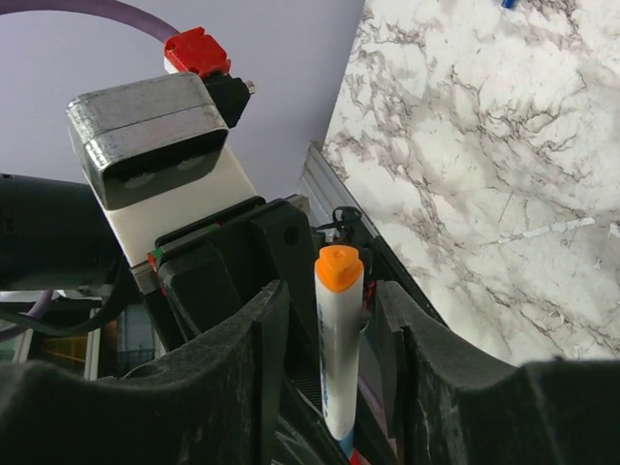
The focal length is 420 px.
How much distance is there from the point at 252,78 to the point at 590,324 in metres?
0.57

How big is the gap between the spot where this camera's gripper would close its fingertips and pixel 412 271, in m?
0.35

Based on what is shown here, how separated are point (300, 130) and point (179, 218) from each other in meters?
0.60

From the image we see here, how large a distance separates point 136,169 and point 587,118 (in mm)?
304

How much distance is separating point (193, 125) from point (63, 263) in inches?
4.78

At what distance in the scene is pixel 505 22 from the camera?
0.36m

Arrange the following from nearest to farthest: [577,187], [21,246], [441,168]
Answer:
[21,246], [577,187], [441,168]

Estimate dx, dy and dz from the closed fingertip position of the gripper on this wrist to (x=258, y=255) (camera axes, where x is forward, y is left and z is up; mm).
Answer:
(27, 29, 10)

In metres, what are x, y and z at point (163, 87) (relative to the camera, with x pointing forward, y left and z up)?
(0.133, 0.044, 0.044)

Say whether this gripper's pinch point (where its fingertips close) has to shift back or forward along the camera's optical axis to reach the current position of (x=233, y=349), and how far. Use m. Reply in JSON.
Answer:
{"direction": "back", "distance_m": 0.063}

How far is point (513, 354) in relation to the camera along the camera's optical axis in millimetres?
340

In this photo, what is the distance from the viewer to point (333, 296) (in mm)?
110

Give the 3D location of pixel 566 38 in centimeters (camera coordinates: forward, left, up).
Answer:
(30.4, -19.7, 15.0)

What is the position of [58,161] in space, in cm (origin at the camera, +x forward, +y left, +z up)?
(67.1, 37.7, 10.7)

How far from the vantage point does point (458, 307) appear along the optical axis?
405mm

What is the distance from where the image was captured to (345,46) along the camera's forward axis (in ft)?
2.20

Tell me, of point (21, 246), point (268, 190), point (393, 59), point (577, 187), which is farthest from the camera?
point (268, 190)

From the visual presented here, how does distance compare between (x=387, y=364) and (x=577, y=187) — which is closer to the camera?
(x=387, y=364)

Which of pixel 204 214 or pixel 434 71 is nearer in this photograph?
pixel 204 214

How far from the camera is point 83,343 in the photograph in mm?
2349

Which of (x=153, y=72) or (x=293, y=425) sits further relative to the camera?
(x=153, y=72)

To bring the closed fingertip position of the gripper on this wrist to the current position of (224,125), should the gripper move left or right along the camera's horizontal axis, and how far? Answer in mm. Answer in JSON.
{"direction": "left", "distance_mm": 36}

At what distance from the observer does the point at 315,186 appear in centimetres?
74.6

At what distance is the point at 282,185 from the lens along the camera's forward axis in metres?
0.80

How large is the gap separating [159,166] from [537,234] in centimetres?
29.7

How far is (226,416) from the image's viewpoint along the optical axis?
0.238ft

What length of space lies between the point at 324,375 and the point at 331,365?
1.1cm
